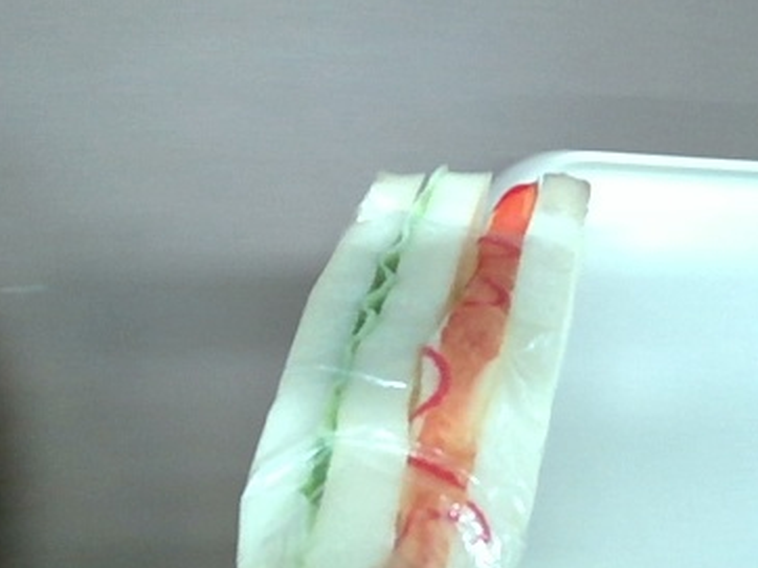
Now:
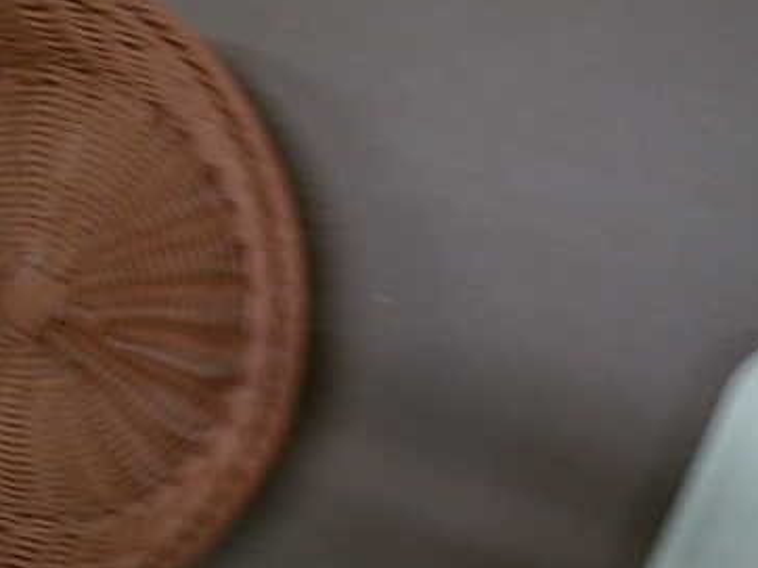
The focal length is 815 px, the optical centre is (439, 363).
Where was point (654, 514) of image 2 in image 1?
hidden
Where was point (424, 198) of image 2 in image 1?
[16, 139]
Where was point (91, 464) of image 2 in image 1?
out of view
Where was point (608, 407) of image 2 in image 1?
hidden
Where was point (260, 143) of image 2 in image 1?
out of view
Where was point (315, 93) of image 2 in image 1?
out of view
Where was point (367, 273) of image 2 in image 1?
out of view
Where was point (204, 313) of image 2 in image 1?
out of view
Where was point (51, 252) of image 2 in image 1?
out of view
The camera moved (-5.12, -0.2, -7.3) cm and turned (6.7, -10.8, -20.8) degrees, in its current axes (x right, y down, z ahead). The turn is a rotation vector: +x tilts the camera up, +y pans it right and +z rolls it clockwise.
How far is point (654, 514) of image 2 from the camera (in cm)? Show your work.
In image 1: hidden, so can't triangulate
Estimated depth ≈ 36.0 cm
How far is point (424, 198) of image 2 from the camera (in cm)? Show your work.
In image 1: (16, 139)
Lens distortion: small
With the camera's turn undone = (16, 139) rotated by (-6.7, 10.8, 20.8) degrees = (281, 152)
Disparity in x = 281 − 424 = -143 px
Pixels from centre = 281 − 439 = -158 px
Depth = (focal length × move right − pixels from centre × move ahead) / disparity = (815 × (-5.12) − (-158) × (-7.3)) / (-143) = (-4172.8 − 1153.4) / (-143) = -5326.2 / (-143) = 37.2 cm
